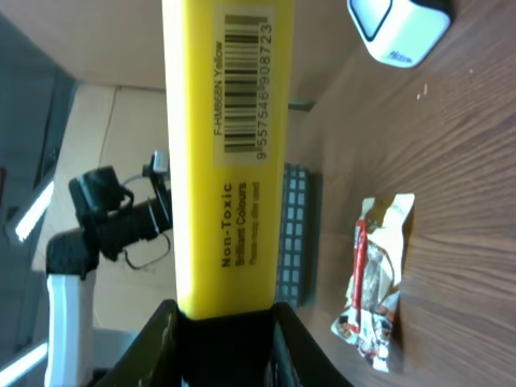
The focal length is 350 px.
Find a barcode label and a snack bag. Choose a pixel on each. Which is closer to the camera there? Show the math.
Barcode label: pixel (242, 23), depth ~ 6.7 cm
Snack bag: pixel (361, 326), depth ~ 46.0 cm
Comparison: 6.7 < 46.0
Closer to the camera: barcode label
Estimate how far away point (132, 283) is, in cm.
109.3
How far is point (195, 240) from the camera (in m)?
0.077
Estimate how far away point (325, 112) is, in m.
0.829
